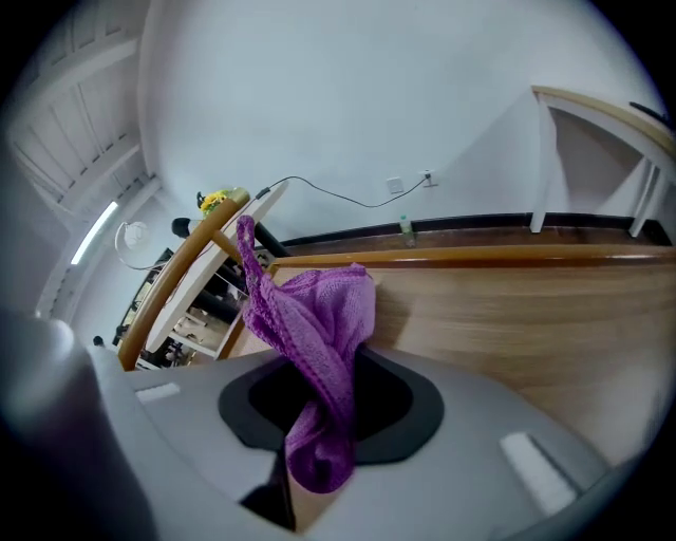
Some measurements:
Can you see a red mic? no
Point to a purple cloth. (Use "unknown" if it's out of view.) (312, 337)
